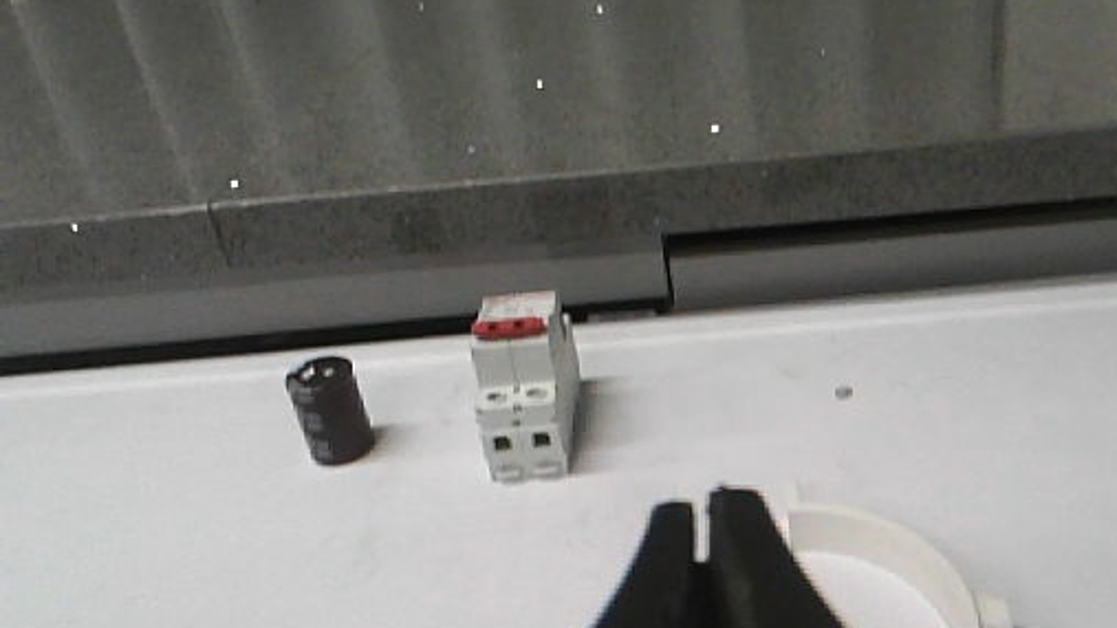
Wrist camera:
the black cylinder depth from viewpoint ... 49.7 centimeters
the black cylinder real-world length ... 5.1 centimeters
